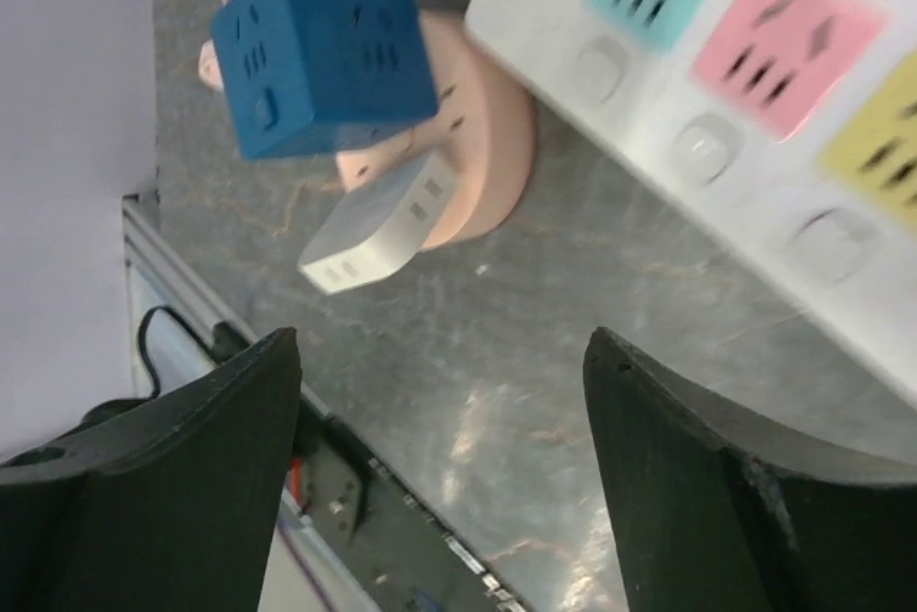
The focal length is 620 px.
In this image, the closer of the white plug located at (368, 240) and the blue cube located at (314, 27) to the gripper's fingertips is the white plug.
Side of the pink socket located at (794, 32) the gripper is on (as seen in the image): left
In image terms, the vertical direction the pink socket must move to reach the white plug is down.
